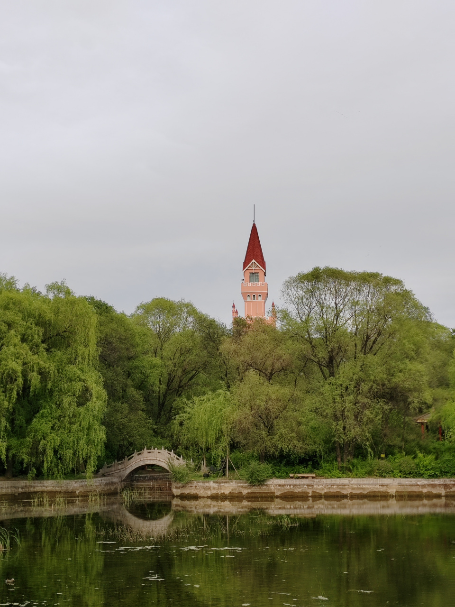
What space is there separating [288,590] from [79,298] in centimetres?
2542

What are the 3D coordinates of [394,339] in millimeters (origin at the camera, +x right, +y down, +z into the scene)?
(9805, 2128, 39344)

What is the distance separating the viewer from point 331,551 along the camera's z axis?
799 inches

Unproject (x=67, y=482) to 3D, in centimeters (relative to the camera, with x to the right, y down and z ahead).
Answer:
(-852, 947, 3559)

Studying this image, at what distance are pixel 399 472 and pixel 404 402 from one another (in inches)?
154

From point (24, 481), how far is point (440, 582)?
2436cm

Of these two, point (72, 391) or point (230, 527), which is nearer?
point (230, 527)

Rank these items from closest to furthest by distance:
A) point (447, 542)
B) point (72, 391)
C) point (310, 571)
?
point (310, 571), point (447, 542), point (72, 391)

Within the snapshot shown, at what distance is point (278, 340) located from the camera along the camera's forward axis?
41594 millimetres

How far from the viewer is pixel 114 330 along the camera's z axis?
43188 mm

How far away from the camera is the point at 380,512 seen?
29547 millimetres

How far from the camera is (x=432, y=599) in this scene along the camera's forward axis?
14.6m

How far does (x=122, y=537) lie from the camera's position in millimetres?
22891

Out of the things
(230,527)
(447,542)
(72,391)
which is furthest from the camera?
(72,391)

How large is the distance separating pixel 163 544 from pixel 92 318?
1758 centimetres

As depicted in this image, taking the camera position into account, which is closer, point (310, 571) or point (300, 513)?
point (310, 571)

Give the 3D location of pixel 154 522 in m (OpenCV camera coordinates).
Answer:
(-2.98, 8.93, 27.30)

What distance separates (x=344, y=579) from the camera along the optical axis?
1655 centimetres

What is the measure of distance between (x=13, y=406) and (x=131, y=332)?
12.5 meters

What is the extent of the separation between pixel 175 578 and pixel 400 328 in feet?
83.6

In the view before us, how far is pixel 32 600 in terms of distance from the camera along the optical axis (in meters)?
14.3

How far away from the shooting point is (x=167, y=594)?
15039 millimetres

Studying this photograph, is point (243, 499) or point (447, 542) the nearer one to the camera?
point (447, 542)
